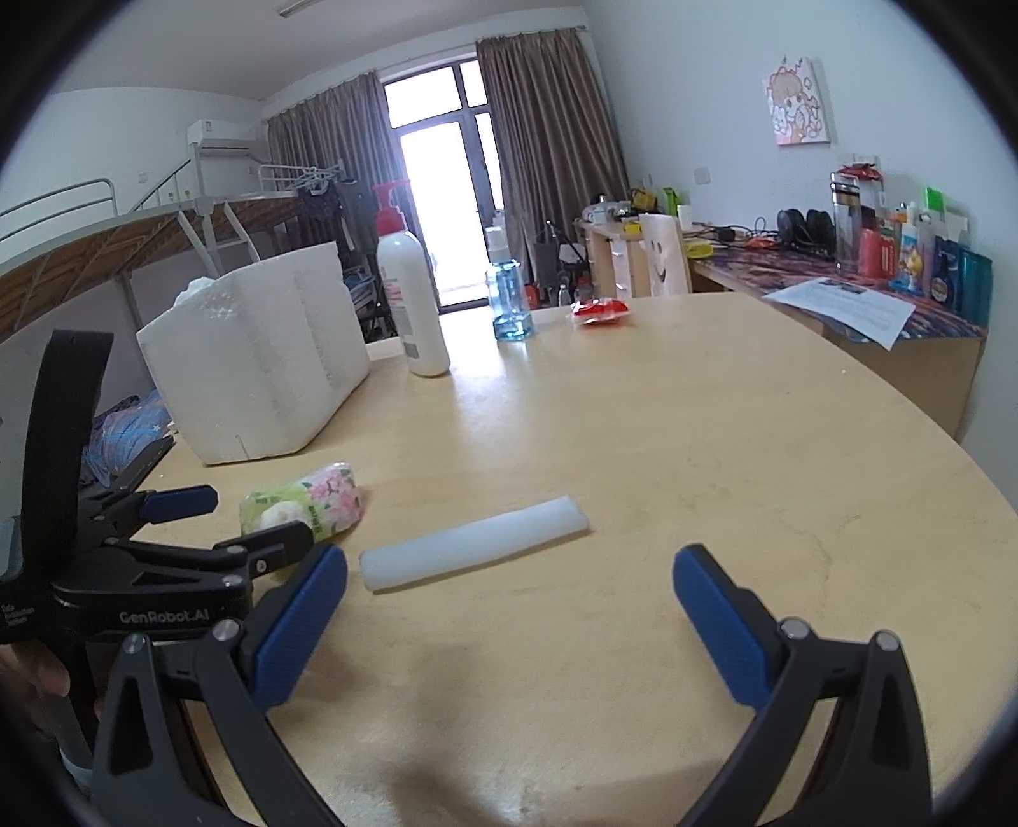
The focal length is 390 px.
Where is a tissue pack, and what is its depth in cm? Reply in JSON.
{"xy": [306, 503], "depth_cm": 18.8}
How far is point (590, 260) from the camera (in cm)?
249.9
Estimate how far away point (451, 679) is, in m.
0.125
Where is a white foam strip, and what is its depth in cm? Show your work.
Location: (474, 544)
Endpoints: (468, 523), (480, 568)
Span in pixels = sqrt((480 - 468)**2 + (568 - 523)**2) = 47 px
Real span ~ 2.2 cm
Depth = focal length * real span / span in pixels = 390 * 2.2 / 47 = 18.3 cm
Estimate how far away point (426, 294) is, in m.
0.335
